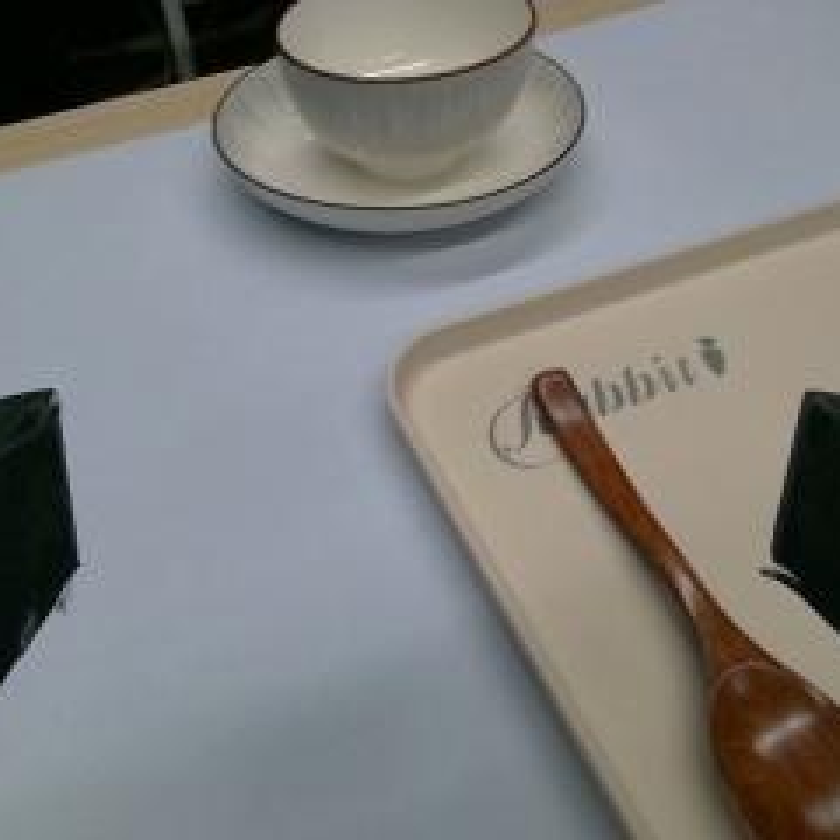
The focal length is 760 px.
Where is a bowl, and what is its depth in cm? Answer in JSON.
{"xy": [393, 120], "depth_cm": 31.3}
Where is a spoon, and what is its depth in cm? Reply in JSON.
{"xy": [817, 782], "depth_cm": 17.5}
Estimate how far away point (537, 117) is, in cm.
38.0
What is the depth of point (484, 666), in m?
0.22
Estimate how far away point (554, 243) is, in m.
0.34
